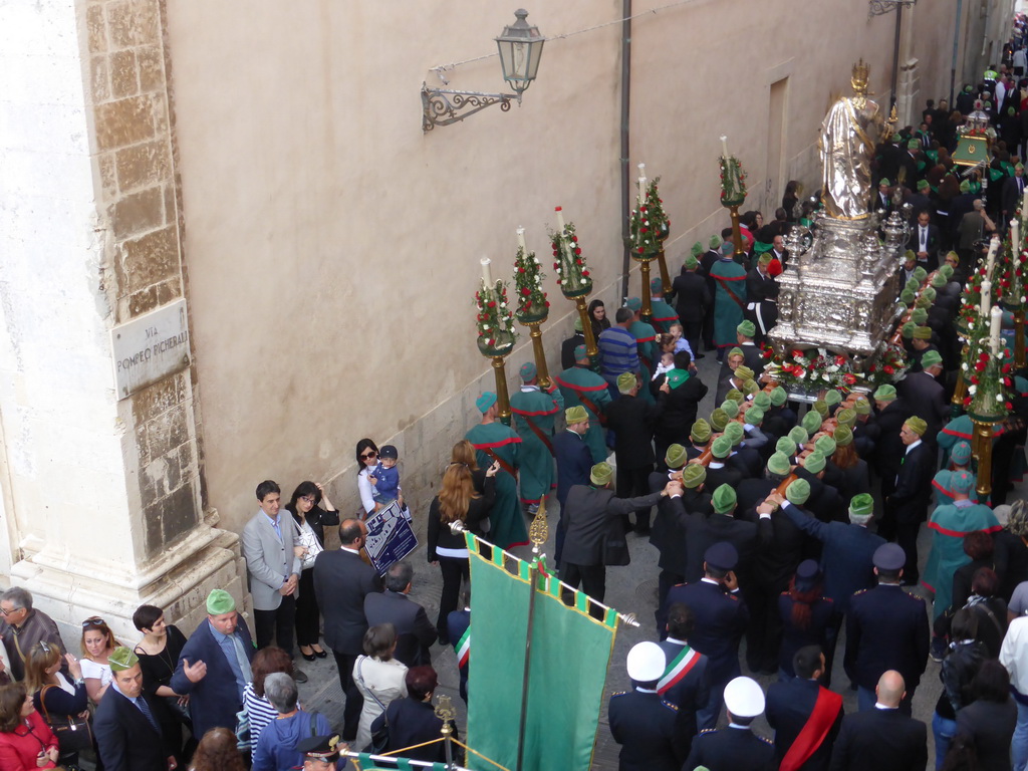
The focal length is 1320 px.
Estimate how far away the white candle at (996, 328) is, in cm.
1019.5
